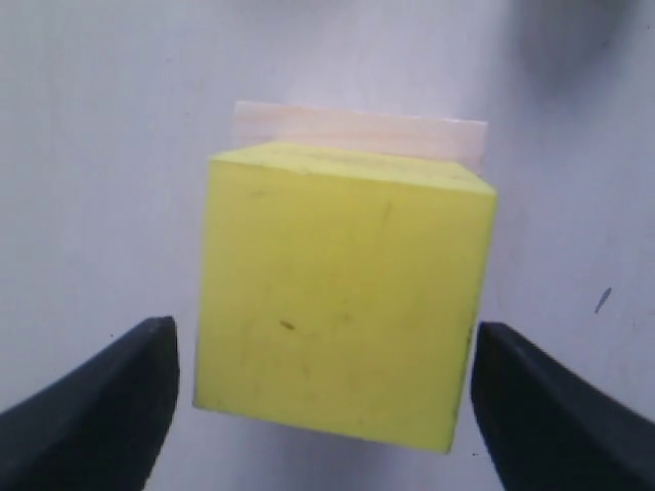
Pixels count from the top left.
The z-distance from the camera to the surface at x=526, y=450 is 3.7 inches.
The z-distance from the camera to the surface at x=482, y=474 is 10.3 inches.
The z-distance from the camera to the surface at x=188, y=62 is 9.3 inches.
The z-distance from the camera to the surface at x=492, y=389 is 4.3 inches.
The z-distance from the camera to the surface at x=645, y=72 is 8.5 inches.
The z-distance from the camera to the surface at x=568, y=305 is 9.4 inches.
